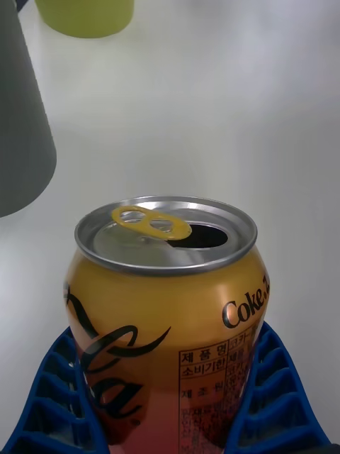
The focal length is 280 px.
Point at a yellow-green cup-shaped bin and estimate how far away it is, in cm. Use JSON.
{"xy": [72, 18], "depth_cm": 41.8}
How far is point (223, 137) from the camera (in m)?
0.40
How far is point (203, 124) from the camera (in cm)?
40.2
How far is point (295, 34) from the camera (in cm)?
50.7
